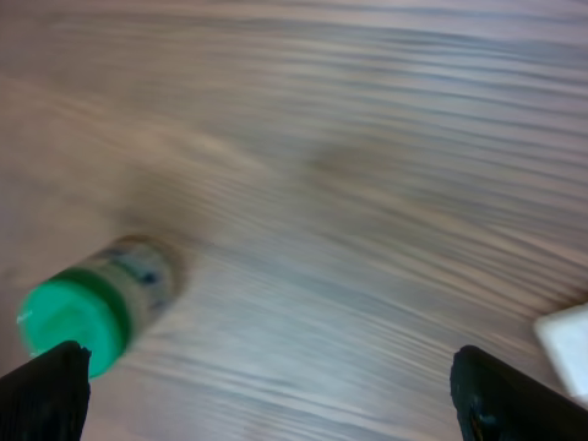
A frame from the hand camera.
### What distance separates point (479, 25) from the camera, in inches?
8.6 inches

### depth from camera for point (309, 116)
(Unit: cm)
25.0 centimetres

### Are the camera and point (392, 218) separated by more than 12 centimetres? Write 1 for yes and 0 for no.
1

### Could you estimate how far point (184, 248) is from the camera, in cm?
29.4 centimetres

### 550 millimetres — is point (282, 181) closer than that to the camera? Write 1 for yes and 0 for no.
1

